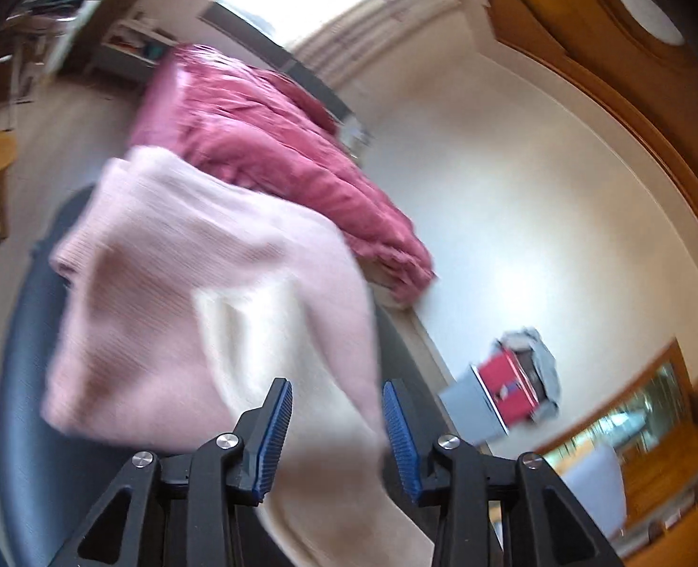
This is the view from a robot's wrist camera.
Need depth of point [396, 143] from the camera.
3100 millimeters
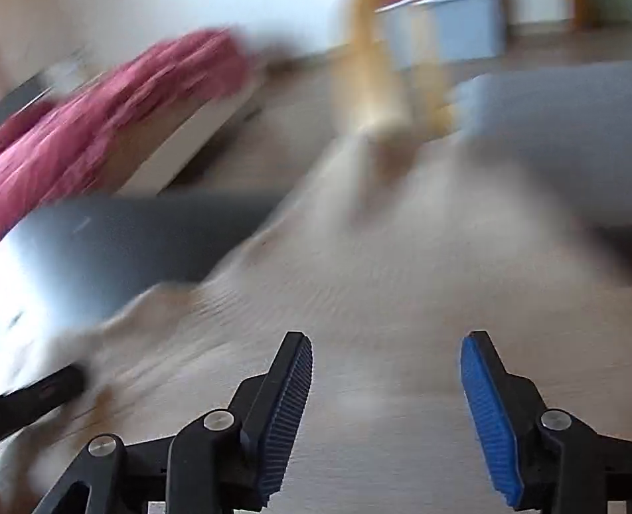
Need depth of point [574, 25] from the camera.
1684 millimeters
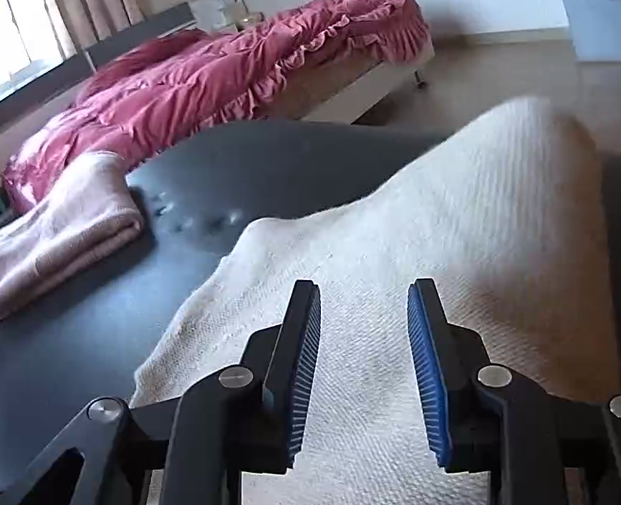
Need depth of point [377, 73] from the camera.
1630 millimeters
